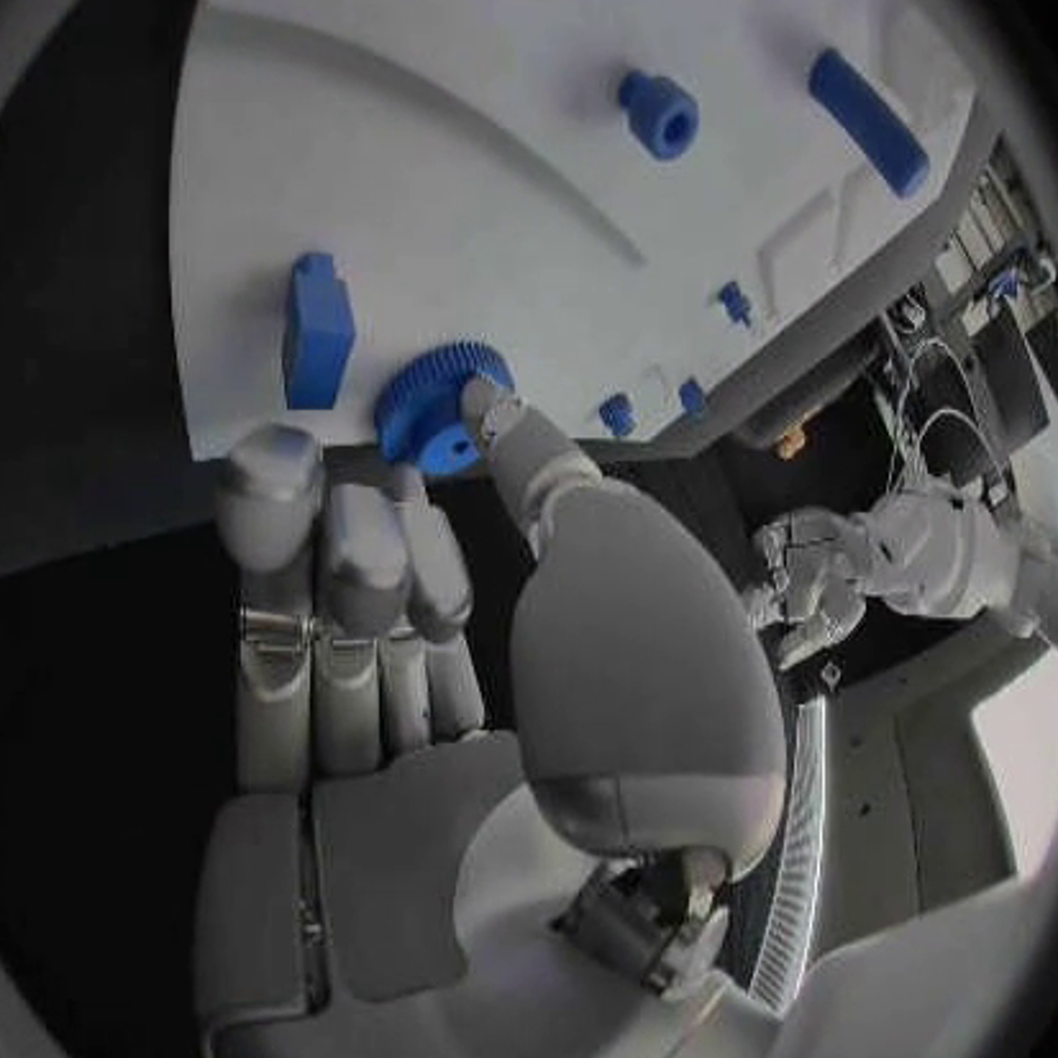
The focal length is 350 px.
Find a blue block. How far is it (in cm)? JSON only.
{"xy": [318, 331], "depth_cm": 6.1}
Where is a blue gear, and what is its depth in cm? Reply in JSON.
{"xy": [418, 416], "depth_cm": 12.4}
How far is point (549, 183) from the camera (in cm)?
7.6
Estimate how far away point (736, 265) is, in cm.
13.0
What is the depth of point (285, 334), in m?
0.073
